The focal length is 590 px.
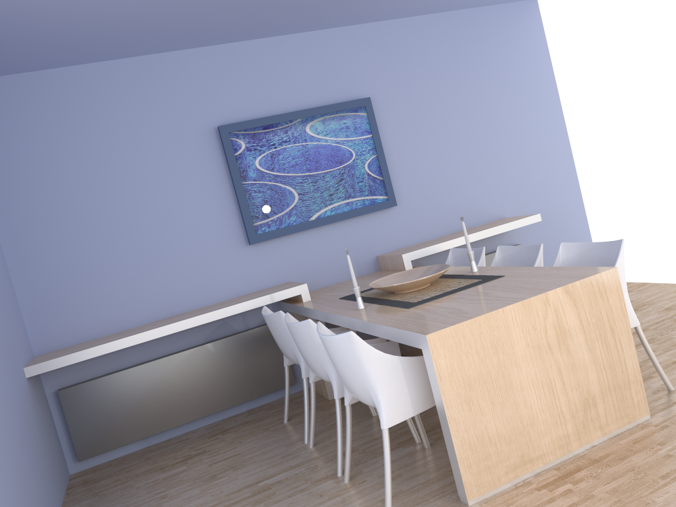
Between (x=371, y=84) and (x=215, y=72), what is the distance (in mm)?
1266

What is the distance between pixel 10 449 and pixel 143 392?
1351mm

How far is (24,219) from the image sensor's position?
3909mm

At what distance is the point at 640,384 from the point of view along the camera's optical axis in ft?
8.73

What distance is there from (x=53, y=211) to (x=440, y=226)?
9.79 ft

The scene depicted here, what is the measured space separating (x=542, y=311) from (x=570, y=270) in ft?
1.46

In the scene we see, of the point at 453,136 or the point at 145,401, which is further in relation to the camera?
the point at 453,136

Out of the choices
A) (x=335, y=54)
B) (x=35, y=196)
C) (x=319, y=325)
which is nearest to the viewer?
(x=319, y=325)

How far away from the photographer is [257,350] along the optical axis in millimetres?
4345

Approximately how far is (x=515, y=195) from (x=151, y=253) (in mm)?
3155

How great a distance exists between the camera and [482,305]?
2.56m

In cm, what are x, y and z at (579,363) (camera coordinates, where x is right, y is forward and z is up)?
(105, 255, -48)

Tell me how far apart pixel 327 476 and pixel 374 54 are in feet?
11.0

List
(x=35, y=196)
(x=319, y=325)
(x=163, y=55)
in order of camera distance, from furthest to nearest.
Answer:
(x=163, y=55)
(x=35, y=196)
(x=319, y=325)

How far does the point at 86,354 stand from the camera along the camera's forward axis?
360 centimetres

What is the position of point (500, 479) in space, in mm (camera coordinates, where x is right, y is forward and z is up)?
(663, 2395, -925)

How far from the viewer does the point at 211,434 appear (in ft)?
13.3

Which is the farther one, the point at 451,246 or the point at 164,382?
the point at 451,246

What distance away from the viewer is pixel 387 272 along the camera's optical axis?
449 centimetres

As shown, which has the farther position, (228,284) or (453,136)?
(453,136)

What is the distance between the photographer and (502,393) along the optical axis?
241 cm

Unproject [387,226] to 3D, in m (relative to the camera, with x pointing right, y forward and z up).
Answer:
(0.40, 4.81, 0.23)

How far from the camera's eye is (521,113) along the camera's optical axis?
529 cm
